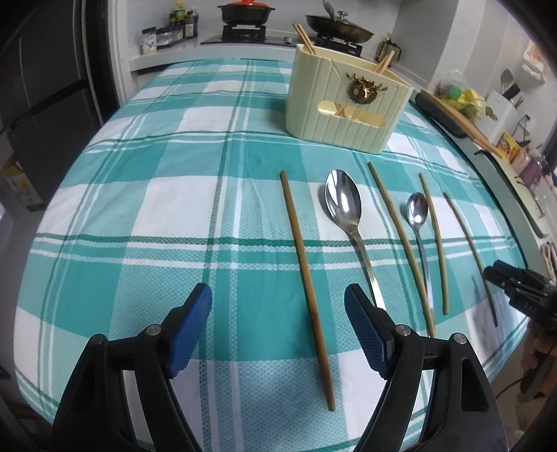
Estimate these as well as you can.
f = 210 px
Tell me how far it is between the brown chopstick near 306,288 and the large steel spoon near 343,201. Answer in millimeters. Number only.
90
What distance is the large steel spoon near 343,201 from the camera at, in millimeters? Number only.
196
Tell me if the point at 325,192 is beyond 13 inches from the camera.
nope
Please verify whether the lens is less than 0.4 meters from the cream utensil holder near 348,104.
yep
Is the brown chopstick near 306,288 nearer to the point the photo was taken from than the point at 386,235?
yep
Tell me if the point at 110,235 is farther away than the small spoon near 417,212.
nope
